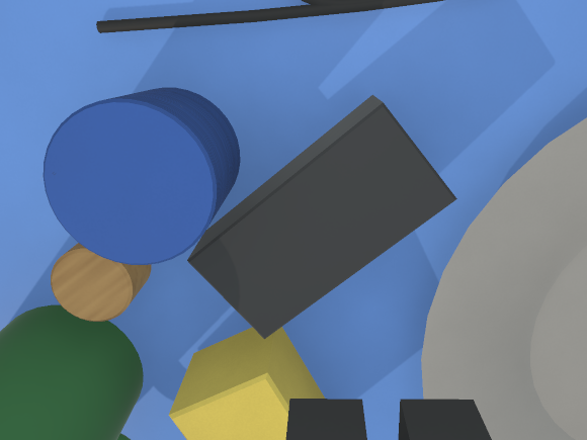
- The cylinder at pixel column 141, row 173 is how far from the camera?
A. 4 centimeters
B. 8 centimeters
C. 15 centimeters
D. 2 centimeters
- C. 15 centimeters
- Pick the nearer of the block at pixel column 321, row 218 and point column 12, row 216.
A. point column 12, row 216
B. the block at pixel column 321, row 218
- B. the block at pixel column 321, row 218
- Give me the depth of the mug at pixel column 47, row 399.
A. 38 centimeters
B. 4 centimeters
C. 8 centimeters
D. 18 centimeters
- D. 18 centimeters
